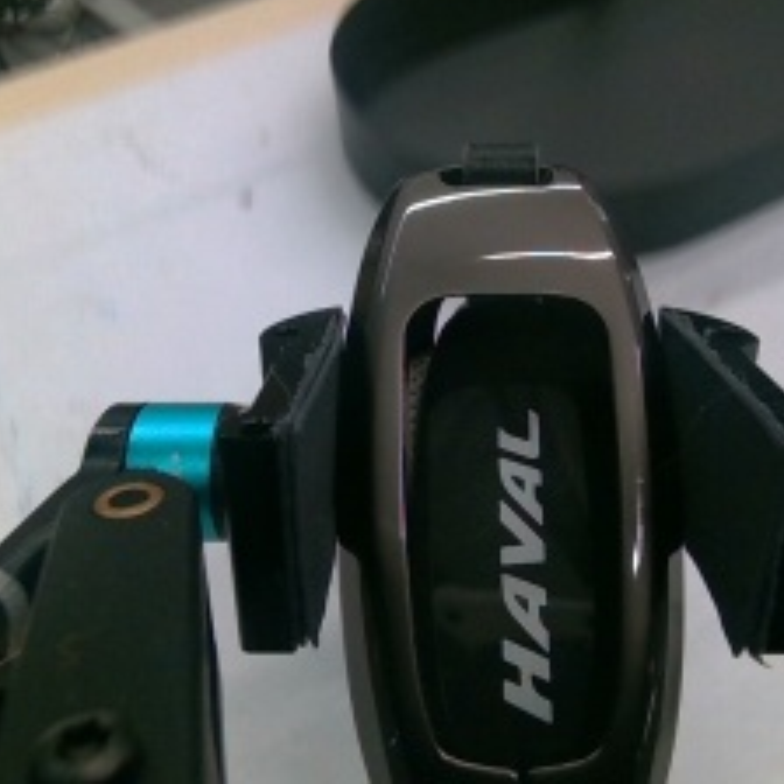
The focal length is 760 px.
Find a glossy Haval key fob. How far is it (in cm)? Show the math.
Pixel: (509, 568)
Edge pixels: (344, 465), (649, 465)
Span in the image = 649 − 344 = 305 px
Actual span ≈ 3.7 cm
Distance = focal length × actual span / span in the image = 760 × 3.7 / 305 = 9.2 cm
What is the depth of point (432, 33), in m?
0.297
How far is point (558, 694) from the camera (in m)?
0.088
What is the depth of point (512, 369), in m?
0.097
